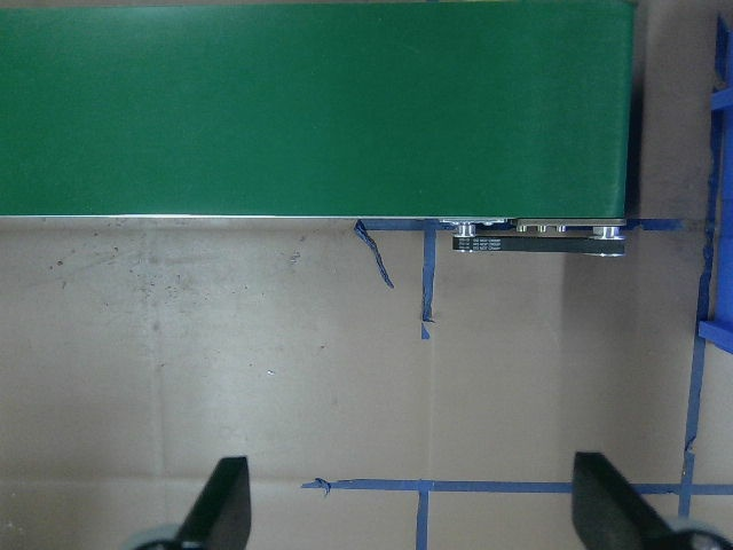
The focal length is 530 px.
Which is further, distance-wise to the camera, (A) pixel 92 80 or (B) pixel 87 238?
(B) pixel 87 238

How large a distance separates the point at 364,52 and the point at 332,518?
0.406 metres

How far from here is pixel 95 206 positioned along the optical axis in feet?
1.302

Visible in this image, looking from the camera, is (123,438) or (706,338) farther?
(123,438)

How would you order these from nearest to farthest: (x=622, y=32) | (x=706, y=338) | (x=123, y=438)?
1. (x=622, y=32)
2. (x=706, y=338)
3. (x=123, y=438)

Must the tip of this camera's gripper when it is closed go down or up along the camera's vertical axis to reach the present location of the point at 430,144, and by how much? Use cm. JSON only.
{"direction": "up", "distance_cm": 15.2}

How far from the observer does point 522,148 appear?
1.257 ft

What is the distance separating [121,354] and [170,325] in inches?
2.10

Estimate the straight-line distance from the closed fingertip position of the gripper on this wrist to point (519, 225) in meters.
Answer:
0.265

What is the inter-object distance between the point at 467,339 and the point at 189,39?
32.6 centimetres

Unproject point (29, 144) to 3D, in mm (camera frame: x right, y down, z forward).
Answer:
(-253, -97, 395)

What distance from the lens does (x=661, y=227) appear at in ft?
1.490

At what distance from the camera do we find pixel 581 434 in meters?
0.480

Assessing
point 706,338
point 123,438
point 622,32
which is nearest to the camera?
point 622,32

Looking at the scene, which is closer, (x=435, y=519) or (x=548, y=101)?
(x=548, y=101)

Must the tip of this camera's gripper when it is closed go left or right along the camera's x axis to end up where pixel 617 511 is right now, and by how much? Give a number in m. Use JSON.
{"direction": "right", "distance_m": 0.043}

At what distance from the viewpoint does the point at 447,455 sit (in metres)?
0.487

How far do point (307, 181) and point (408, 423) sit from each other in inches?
9.38

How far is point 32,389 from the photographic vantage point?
19.41 inches

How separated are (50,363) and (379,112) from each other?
14.78 inches

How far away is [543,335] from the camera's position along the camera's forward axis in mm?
470

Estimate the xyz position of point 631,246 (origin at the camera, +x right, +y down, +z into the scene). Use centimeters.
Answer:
(22.6, -2.4, 45.7)

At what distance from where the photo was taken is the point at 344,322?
47.5 centimetres

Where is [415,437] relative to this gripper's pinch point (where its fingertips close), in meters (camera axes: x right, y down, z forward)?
(0.030, 0.090, 0.326)

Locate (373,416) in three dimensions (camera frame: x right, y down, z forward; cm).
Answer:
(0.5, 12.9, 48.5)

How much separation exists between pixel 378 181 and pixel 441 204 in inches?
1.93

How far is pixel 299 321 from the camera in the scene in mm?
477
